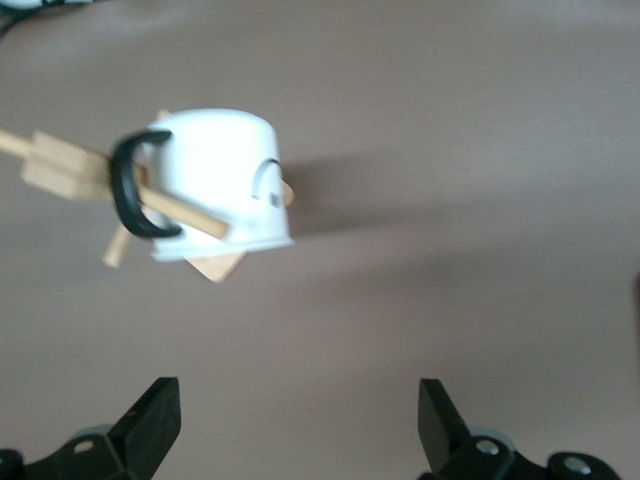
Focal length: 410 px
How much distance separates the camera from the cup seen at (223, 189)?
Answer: Estimated at 24.9 centimetres.
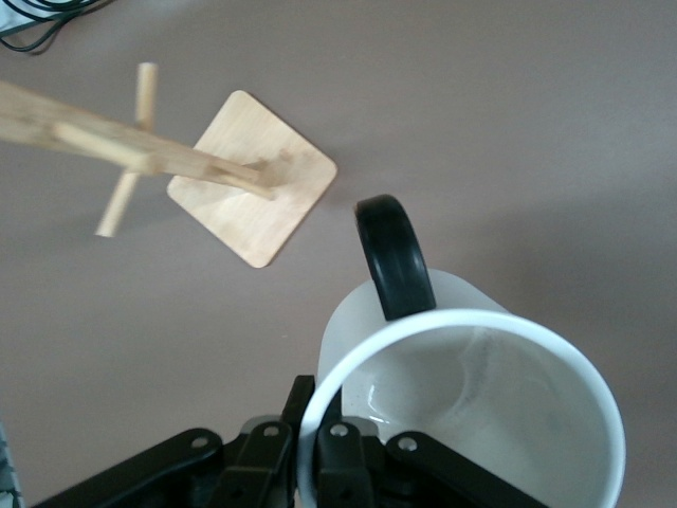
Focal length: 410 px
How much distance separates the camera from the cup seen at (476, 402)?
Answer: Estimated at 19.5 centimetres.
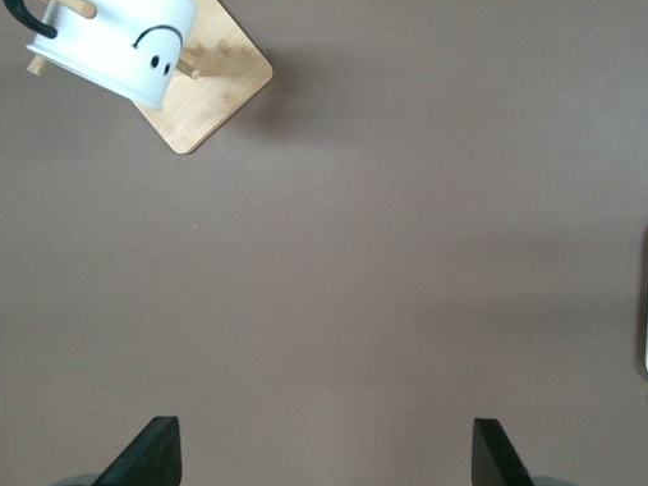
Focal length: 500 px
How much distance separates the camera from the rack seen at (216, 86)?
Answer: Estimated at 61.8 centimetres.
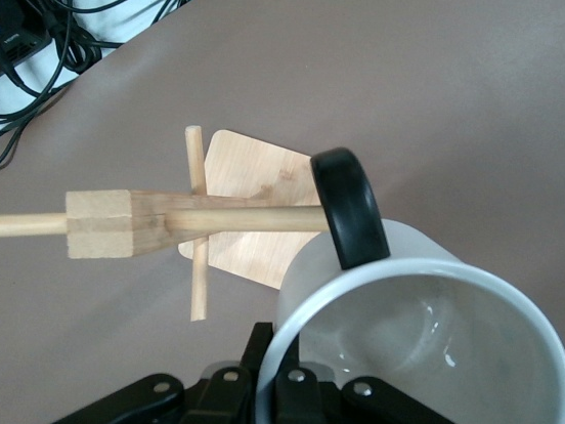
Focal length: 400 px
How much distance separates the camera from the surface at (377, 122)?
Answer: Estimated at 46.6 centimetres.
